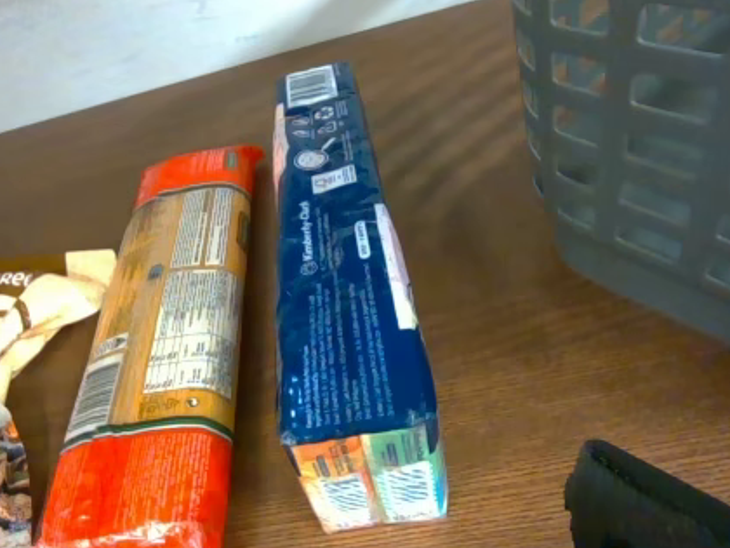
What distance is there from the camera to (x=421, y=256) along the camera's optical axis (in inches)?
13.12

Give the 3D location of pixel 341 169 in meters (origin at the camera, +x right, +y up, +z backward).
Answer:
(-0.012, 0.051, -0.279)

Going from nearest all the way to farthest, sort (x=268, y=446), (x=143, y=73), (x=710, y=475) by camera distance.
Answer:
(x=710, y=475), (x=268, y=446), (x=143, y=73)

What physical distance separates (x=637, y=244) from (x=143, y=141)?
16.53 inches

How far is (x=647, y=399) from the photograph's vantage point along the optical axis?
251 millimetres

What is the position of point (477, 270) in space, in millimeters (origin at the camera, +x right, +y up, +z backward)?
(60, 2, -318)

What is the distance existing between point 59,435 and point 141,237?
0.129 m

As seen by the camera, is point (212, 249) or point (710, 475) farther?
point (212, 249)

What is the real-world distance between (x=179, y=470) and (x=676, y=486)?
19.5cm

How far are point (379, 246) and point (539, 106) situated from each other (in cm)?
8.6

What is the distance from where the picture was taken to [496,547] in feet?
0.714

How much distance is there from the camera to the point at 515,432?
24.9 centimetres

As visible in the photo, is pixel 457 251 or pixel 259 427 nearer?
pixel 259 427

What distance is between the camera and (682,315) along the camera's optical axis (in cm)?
26.8

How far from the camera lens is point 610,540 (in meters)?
0.088

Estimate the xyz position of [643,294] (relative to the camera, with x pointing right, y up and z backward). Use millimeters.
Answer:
(128, -10, -277)

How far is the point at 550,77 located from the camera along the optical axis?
223 millimetres

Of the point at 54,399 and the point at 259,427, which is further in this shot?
the point at 54,399

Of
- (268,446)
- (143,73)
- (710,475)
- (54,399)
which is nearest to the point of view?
(710,475)

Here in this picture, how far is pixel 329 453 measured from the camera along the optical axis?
186mm

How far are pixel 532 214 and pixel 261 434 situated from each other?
0.199m

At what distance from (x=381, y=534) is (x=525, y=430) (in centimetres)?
7.5

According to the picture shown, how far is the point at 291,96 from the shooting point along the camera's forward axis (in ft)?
1.141
